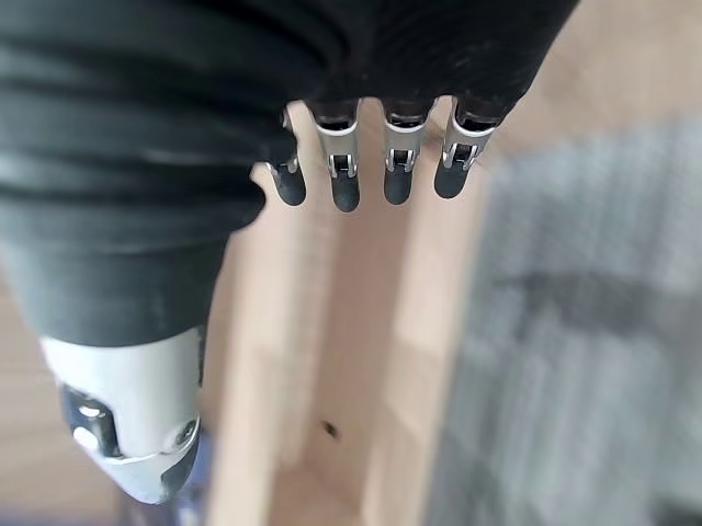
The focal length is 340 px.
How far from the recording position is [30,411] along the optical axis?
52.1 cm

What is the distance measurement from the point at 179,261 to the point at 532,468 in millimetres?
759

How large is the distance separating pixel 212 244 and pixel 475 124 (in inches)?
4.07

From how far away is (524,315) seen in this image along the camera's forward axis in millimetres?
639

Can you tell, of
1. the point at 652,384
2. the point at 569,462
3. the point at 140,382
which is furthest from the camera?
the point at 569,462

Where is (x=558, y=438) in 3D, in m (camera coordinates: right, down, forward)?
(0.388, 0.276, 0.597)

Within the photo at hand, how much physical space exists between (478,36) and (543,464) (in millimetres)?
745

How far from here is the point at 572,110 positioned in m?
0.515

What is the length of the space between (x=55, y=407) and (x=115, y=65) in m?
0.691

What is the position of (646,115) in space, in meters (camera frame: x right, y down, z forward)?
(0.472, -0.247, 0.518)

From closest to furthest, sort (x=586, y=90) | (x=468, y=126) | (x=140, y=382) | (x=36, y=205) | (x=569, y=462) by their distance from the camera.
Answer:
(x=36, y=205), (x=140, y=382), (x=468, y=126), (x=586, y=90), (x=569, y=462)

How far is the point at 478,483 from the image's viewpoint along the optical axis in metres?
0.679

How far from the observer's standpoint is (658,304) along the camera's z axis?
1.712 ft

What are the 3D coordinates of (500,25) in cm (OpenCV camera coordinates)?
(3.0, -4.6, 6.2)

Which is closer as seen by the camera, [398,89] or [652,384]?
[398,89]

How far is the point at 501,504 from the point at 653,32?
745 millimetres

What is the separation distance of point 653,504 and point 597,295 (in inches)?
12.81

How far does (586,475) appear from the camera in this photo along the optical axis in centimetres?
57.0

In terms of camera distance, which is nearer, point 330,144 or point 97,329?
point 97,329

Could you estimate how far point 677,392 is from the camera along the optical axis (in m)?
0.504

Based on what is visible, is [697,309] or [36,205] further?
[697,309]

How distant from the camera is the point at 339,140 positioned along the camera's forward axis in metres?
0.136

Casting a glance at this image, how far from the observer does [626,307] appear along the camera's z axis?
1.794 ft
